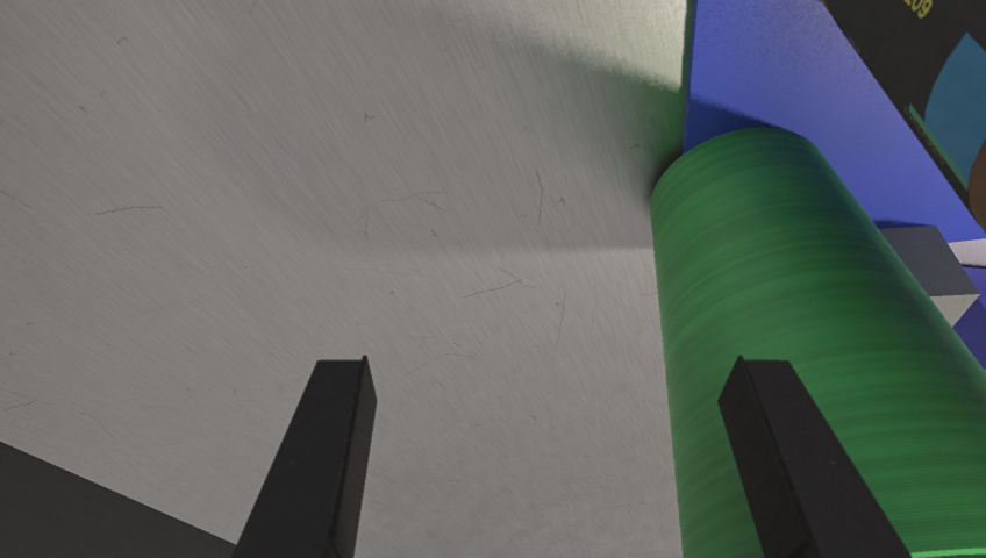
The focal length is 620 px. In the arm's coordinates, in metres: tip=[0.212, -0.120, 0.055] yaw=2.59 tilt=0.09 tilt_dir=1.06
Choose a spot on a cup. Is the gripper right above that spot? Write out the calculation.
Cup: pixel (821, 308)
Going straight down, the gripper lands at: (527, 78)
Offset right in the picture ≈ 0.056 m
Offset up in the picture ≈ -0.009 m
Picture right, in the arm's axes = (cos(yaw), sin(yaw)) = (cos(2.59), sin(2.59)) = (-0.852, 0.524)
Picture up, in the arm's axes = (-sin(yaw), cos(yaw)) = (-0.524, -0.852)
Move = offset right × picture right + offset up × picture up = 0.056 × (-0.852, 0.524) + (-0.009) × (-0.524, -0.852) = (-0.043, 0.037) m
Goal = tip + move = (0.212, -0.120) + (-0.043, 0.037) = (0.169, -0.083) m
Distance to move = √((-0.043)² + 0.037²) = 0.057 m
Lined up (within 0.02 m)? 0.057 ≥ 0.02, so no
